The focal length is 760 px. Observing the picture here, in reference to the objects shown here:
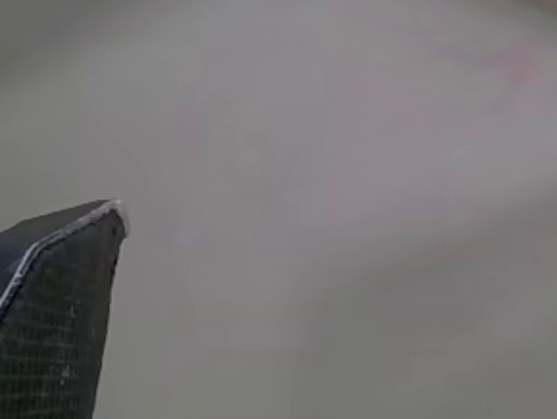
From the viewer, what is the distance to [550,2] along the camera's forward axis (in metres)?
0.21

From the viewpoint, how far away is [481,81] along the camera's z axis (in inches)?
7.95

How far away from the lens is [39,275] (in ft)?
0.24

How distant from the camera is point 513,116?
0.19m

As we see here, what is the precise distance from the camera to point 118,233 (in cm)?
10.1

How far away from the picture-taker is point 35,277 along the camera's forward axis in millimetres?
74

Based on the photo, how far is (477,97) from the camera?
0.20 meters
